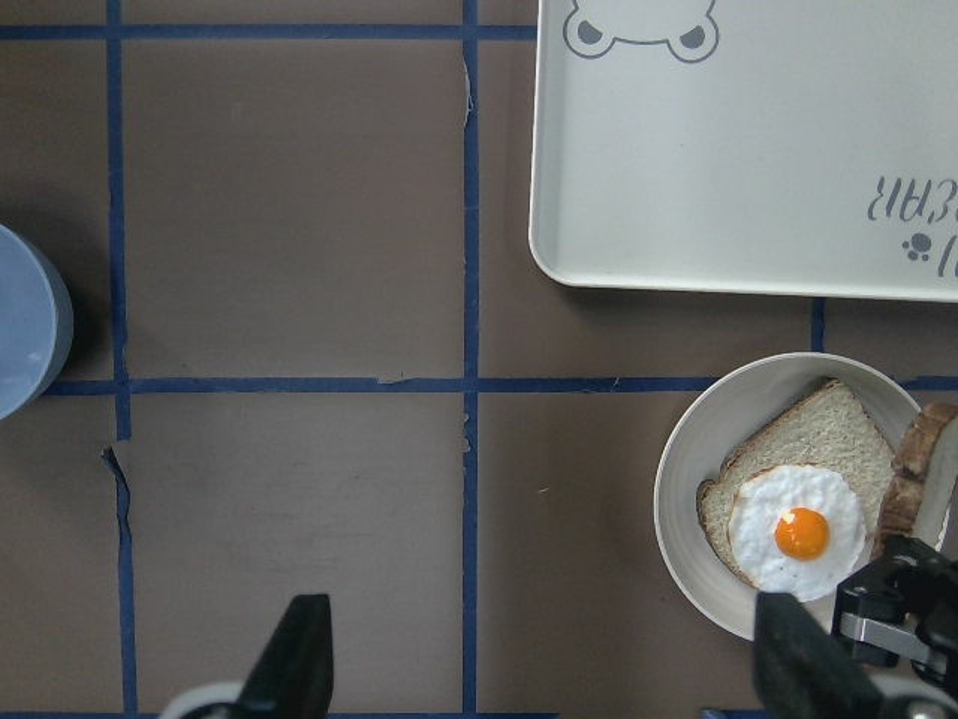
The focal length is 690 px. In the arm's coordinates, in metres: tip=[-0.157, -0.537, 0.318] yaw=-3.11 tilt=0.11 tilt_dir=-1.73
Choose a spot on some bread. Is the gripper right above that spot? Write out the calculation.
Bread: at (827, 430)
Where the gripper would land: (496, 441)
Offset right in the image: about 0.220 m
Offset up in the image: about 0.004 m
Image right, in the arm's axes = (cos(yaw), sin(yaw)) = (cos(-3.11), sin(-3.11)) = (-1.000, -0.032)
Image up, in the arm's axes = (-sin(yaw), cos(yaw)) = (0.032, -1.000)
Move = offset right * image right + offset up * image up = 0.220 * (-1.000, -0.032) + 0.004 * (0.032, -1.000) = (-0.220, -0.011) m
Goal = tip + move = (-0.157, -0.537) + (-0.220, -0.011) = (-0.377, -0.548) m
Length of the move = sqrt((-0.220)^2 + (-0.011)^2) = 0.220 m
Lined up (within 0.02 m)? 0.220 >= 0.02, so no
